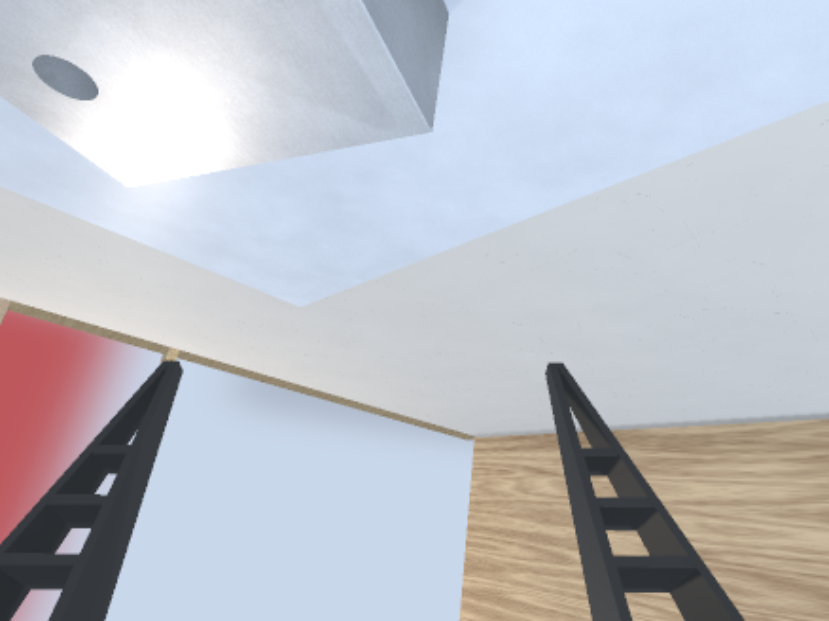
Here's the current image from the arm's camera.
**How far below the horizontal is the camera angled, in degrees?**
About 22 degrees.

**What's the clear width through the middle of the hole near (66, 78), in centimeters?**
About 1.9 cm.

